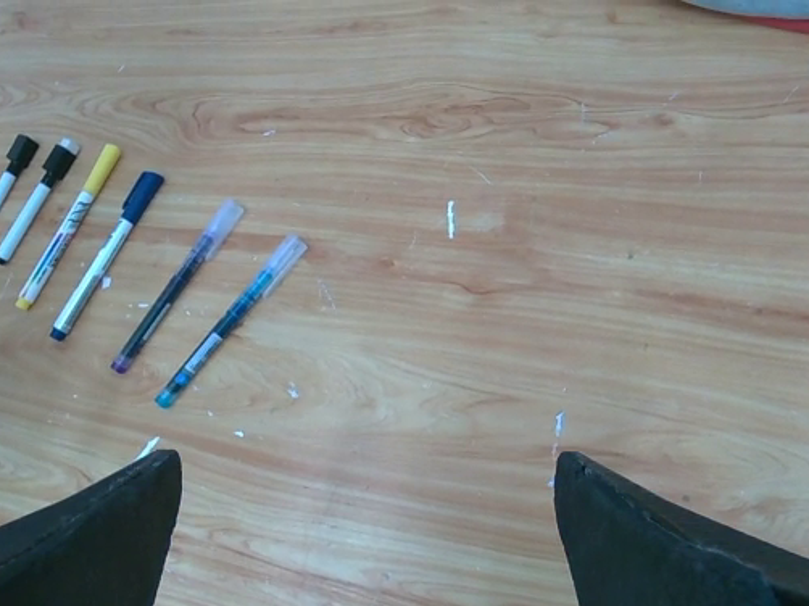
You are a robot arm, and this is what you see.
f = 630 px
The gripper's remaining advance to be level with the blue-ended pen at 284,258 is 24.8cm.
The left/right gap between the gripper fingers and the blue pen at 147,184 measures 15.7cm to the left.
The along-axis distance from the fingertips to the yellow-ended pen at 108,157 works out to 35.6cm.
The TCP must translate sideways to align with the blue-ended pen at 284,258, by 5.1cm to the left.
